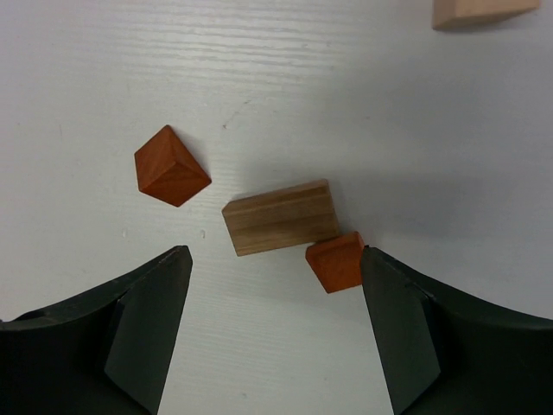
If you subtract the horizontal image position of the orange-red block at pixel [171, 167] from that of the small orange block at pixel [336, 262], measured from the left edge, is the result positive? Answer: Yes
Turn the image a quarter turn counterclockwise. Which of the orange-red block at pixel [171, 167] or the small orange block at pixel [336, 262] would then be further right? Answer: The small orange block
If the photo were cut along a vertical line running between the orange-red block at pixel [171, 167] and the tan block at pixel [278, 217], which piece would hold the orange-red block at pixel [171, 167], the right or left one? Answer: Left
